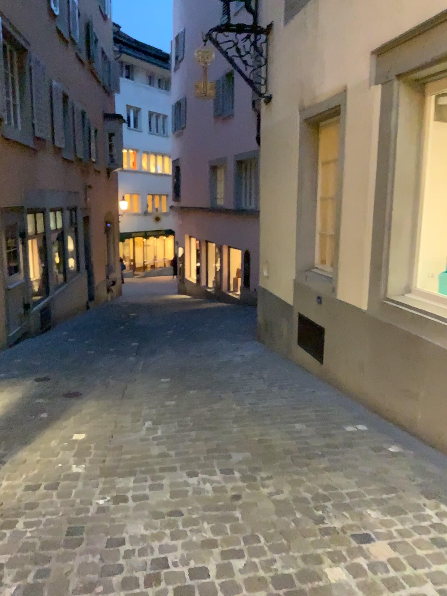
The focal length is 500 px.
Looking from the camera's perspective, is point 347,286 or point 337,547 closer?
point 337,547

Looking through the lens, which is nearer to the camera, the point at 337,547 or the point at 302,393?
the point at 337,547

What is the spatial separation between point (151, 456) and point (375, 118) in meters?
3.05

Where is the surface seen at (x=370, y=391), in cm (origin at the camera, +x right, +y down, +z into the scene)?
(124, 83, 416)

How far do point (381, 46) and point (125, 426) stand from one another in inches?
137

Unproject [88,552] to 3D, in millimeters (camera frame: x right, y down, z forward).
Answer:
(-600, 1166, 2223)

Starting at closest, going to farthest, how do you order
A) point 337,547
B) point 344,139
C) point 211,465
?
point 337,547, point 211,465, point 344,139

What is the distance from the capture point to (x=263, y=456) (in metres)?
3.23

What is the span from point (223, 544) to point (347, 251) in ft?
9.82

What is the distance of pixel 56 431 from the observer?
3.69 metres

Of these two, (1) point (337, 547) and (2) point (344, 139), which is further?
(2) point (344, 139)

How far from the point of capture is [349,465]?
9.98 feet

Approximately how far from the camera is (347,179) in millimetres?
4512

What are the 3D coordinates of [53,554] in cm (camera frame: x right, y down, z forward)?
(-75, 117, 221)

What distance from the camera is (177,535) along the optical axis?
2.33 meters

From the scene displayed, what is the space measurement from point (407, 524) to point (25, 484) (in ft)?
6.77

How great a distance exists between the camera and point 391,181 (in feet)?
12.8

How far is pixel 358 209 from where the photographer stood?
170 inches

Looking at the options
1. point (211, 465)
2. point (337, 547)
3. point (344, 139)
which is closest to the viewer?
point (337, 547)

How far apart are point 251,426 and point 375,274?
1.60 meters

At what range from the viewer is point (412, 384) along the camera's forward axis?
3.57 m

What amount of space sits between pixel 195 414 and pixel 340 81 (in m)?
3.28

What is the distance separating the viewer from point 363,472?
9.64ft
